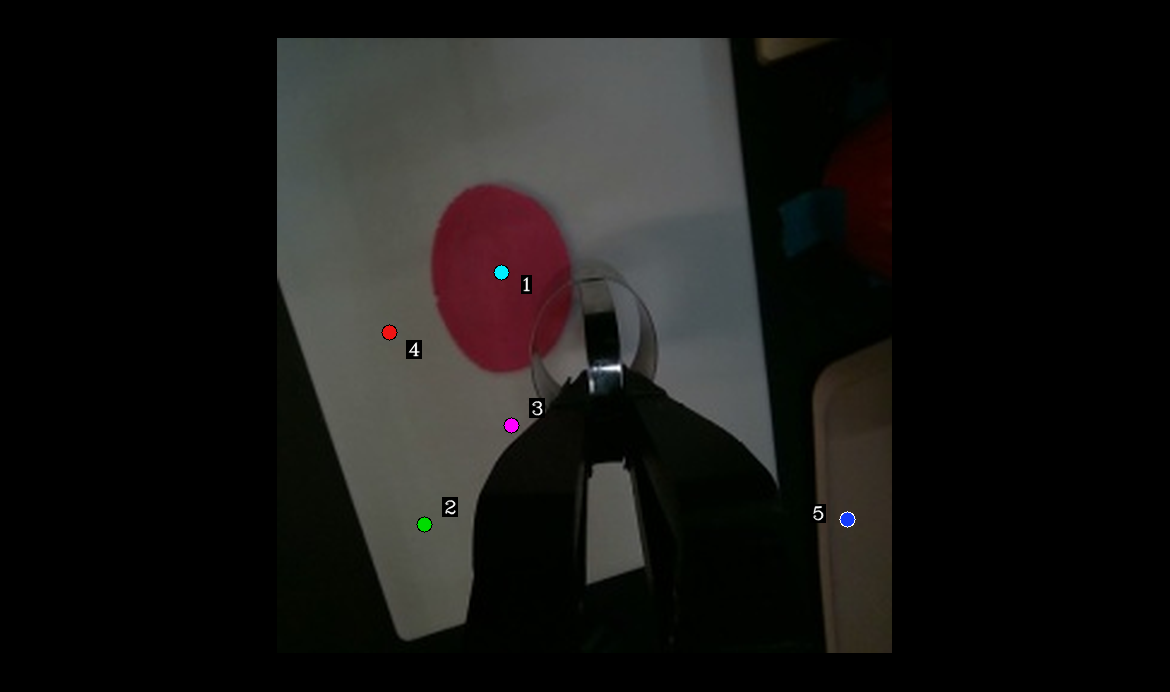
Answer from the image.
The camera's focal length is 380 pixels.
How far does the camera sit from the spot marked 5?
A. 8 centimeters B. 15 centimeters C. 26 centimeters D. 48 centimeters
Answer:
C
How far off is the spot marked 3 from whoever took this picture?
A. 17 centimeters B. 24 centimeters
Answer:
B
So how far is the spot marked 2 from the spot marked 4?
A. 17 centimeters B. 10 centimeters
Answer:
B
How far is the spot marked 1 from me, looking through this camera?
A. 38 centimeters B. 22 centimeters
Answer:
B
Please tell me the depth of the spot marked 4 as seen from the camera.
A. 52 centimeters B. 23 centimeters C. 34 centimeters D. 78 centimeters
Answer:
B
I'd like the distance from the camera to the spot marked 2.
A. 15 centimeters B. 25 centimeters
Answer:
B
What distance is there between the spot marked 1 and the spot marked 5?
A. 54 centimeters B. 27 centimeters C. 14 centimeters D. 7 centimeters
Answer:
B
